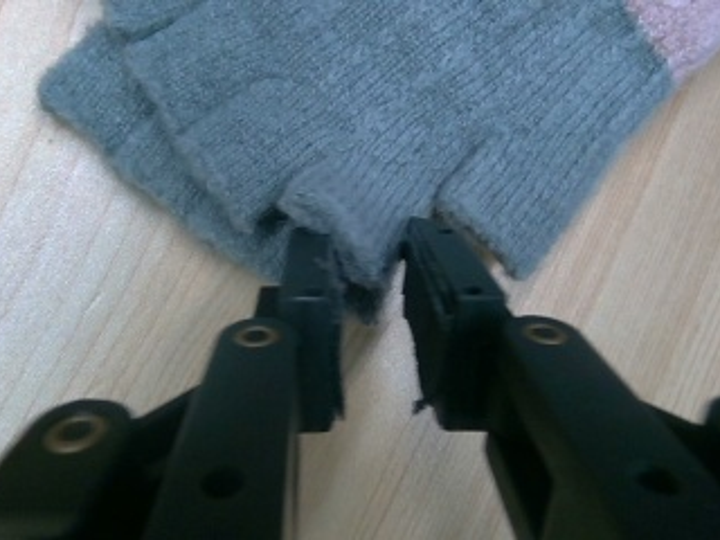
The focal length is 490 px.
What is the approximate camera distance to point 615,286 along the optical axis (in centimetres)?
13.5

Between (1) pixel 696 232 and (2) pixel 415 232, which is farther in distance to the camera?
(1) pixel 696 232

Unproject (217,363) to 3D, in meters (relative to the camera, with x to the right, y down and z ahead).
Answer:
(-0.020, 0.013, 0.066)

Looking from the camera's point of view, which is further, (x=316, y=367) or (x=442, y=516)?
(x=442, y=516)

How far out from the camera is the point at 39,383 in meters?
0.103

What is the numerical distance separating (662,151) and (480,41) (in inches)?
2.48

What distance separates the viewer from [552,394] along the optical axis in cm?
6.3

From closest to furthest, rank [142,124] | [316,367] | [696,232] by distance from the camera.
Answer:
1. [316,367]
2. [142,124]
3. [696,232]

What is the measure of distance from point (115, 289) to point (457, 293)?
77 mm

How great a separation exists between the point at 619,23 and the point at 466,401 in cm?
11.5

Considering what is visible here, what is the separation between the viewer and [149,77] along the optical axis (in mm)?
95

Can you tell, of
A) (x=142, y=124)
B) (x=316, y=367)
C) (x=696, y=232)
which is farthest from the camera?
(x=696, y=232)

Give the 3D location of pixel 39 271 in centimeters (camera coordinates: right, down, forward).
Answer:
(-7.2, 0.0, 10.5)

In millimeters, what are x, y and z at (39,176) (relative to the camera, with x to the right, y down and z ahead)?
(-73, -21, 107)

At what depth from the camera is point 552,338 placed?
75mm

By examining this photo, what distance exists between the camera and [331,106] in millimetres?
102

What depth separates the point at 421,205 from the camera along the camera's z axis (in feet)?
0.340

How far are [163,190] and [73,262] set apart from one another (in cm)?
2.6

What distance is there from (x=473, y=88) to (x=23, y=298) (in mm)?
117

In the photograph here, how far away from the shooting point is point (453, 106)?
109 mm

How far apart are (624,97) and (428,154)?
0.054 m

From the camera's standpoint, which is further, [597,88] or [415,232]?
[597,88]

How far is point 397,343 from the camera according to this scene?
0.120 m
